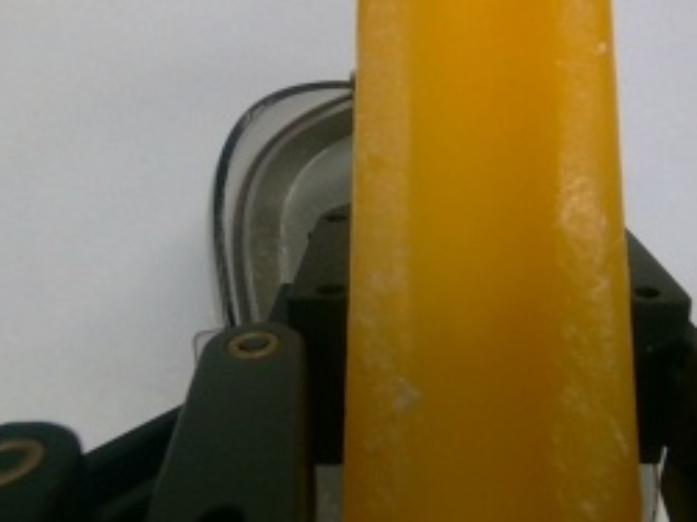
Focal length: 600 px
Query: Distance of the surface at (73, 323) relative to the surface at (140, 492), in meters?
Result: It's about 0.117 m.
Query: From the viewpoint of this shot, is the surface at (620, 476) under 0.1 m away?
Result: yes
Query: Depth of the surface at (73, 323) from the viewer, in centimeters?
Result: Its depth is about 17.8 cm.
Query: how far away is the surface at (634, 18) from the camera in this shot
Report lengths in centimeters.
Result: About 19.1 cm.
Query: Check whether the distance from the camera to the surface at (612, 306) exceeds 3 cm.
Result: yes
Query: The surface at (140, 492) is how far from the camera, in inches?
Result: Somewhere near 2.9 in.
